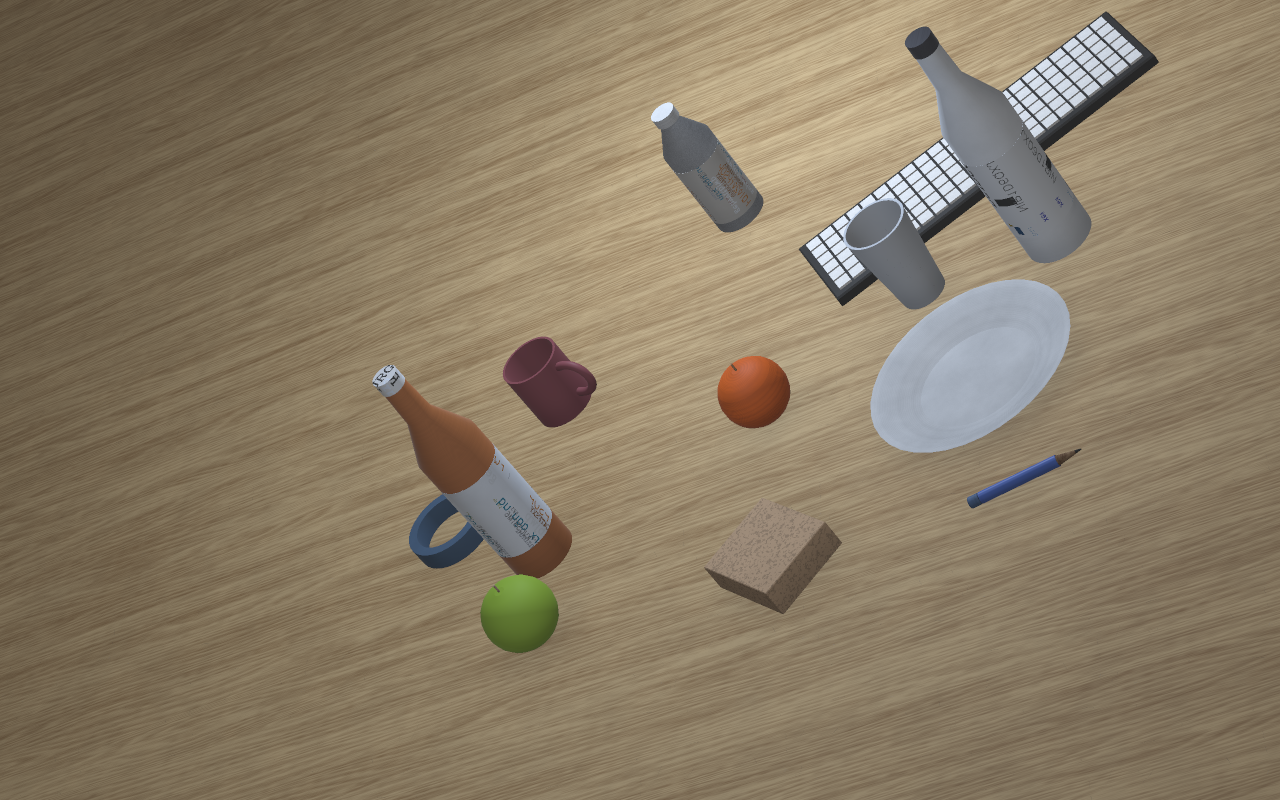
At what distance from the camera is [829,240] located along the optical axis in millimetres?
3886

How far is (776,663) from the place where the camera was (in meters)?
3.47

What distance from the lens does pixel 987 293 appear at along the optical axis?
11.981 ft

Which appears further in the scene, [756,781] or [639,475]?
[639,475]

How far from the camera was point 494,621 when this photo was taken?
3673 mm

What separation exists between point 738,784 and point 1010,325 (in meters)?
0.58

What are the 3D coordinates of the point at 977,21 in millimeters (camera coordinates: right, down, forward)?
(392, -440, 4048)

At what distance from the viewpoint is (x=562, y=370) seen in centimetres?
394.4

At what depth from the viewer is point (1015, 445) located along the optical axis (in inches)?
137.36

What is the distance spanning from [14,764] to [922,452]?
1260 millimetres

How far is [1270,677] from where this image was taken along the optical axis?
10.084ft

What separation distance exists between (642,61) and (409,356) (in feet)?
1.64

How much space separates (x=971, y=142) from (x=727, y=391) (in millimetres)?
386

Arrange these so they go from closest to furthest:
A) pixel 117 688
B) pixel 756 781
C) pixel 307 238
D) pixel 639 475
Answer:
pixel 756 781 < pixel 639 475 < pixel 117 688 < pixel 307 238

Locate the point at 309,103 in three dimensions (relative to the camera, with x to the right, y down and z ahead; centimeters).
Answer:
(-46.2, -41.4, 486.9)

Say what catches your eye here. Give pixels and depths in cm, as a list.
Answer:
- plate (970, 366): 361.0 cm

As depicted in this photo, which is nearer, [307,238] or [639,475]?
[639,475]

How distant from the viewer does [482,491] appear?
3719 millimetres
